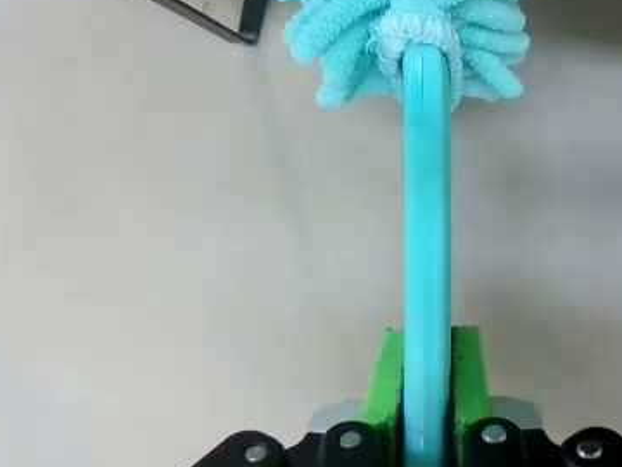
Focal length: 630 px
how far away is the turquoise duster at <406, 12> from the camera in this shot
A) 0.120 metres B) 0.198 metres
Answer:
A) 0.120 metres
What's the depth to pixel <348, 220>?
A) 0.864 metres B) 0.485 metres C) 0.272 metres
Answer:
C) 0.272 metres
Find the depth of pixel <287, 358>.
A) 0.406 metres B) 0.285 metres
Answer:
B) 0.285 metres
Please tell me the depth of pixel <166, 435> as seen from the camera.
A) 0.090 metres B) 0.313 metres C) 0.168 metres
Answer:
B) 0.313 metres
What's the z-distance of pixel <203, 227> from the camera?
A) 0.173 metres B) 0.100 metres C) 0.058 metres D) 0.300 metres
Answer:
D) 0.300 metres
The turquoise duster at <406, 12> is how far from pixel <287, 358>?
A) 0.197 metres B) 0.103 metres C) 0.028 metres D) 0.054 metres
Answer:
A) 0.197 metres
